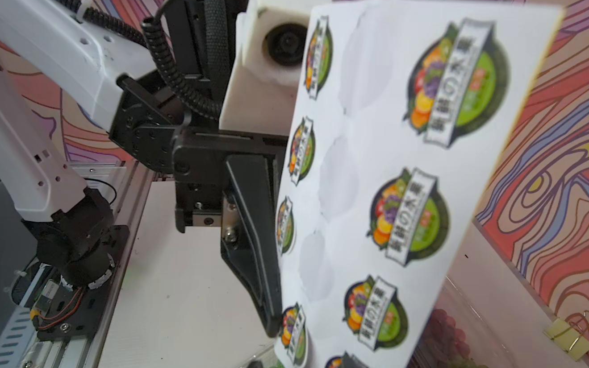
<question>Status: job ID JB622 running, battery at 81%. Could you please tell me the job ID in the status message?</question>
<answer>JB622</answer>
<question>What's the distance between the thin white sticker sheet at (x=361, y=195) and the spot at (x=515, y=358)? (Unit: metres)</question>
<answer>~0.543 metres</answer>
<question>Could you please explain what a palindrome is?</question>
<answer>A palindrome is a word or phrase that reads the same forwards and backwards, such as "level".</answer>
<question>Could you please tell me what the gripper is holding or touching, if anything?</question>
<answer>A sheet of stickers</answer>
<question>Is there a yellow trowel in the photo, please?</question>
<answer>No</answer>
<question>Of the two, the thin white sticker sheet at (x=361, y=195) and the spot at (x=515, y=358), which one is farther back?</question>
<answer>The spot at (x=515, y=358)</answer>
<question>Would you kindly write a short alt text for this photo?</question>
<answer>A robot arm with a black gripper beside a white sheet of round, fruit-themed labels, with a colourful patterned surface behind.</answer>
